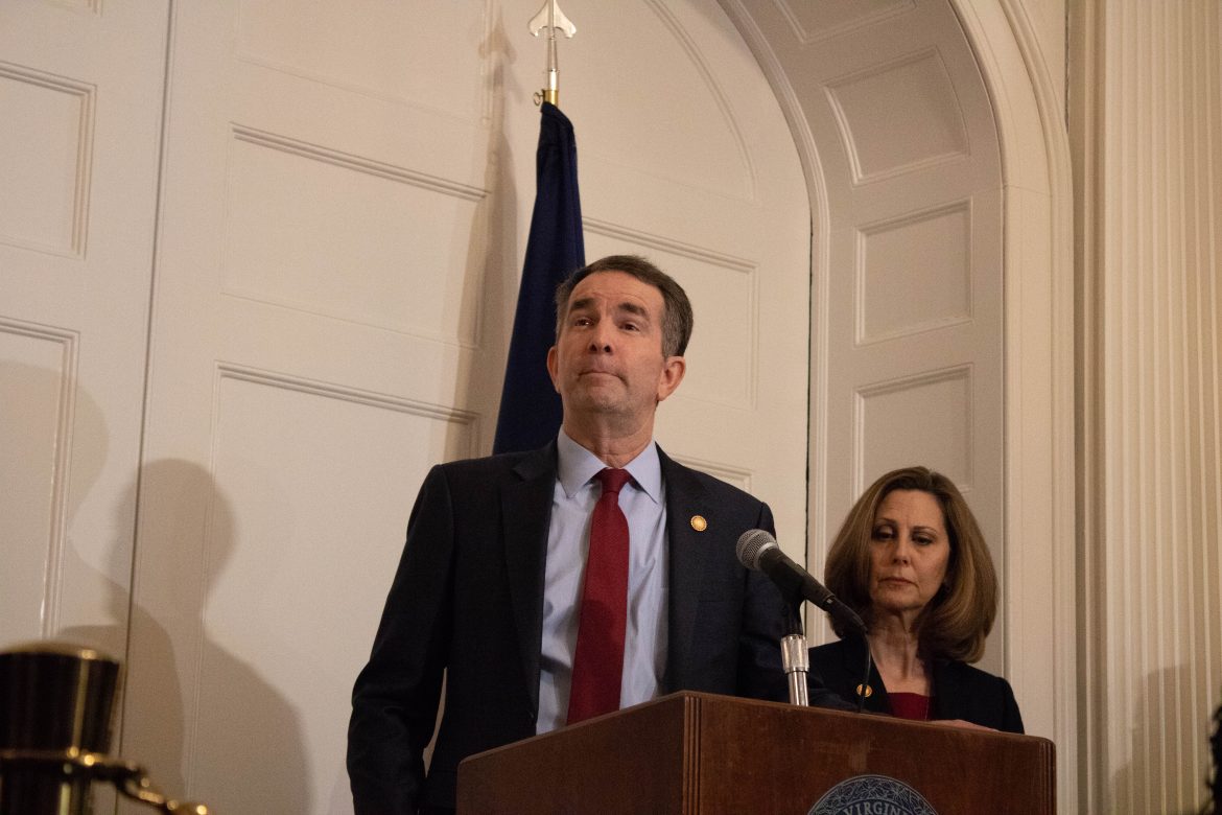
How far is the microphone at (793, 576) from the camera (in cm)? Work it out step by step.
Edges: (748, 530), (862, 636)
Physical size parallel to the image plane: about 21.9 cm
Apparent size = sqrt((862 - 748)^2 + (636 - 530)^2) = 156 px
Focal length: about 1600 px
Distance = focal length * physical size / apparent size = 1600 * 21.9 / 156 = 224.6 cm
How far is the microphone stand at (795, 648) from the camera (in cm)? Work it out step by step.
Edges: (789, 602), (799, 705)
Physical size parallel to the image plane: about 14.4 cm
Apparent size = sqrt((799 - 789)^2 + (705 - 602)^2) = 103 px
Distance = focal length * physical size / apparent size = 1600 * 14.4 / 103 = 223.7 cm
